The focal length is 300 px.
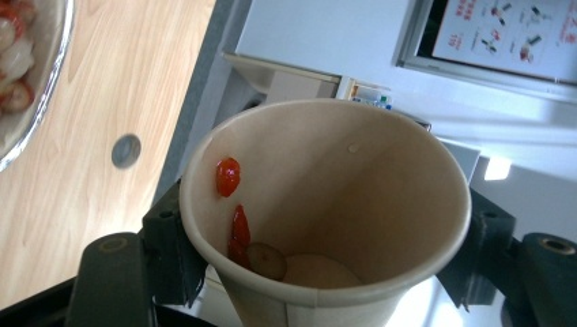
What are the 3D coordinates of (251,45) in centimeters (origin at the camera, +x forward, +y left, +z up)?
(158.1, 19.5, 63.1)

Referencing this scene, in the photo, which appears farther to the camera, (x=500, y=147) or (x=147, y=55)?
(x=500, y=147)

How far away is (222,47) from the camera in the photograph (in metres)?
1.587

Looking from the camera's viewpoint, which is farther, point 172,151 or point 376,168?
point 172,151

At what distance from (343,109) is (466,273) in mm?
62

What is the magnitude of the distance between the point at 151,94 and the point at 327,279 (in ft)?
1.226

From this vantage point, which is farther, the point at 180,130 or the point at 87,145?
the point at 180,130

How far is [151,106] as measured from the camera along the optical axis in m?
0.420

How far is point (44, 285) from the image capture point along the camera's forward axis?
0.342 m

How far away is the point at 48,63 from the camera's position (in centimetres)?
16.1

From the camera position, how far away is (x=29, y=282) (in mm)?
324

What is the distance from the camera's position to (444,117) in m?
1.515

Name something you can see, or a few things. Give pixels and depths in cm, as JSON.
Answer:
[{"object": "paper cup", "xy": [327, 205], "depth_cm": 14.2}]

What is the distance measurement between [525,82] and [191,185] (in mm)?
1560

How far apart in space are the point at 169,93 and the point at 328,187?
386 mm

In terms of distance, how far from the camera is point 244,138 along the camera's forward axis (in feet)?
0.326

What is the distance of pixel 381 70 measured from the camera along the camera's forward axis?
1385 millimetres

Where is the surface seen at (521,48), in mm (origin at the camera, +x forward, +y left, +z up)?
(1221, -976, 479)
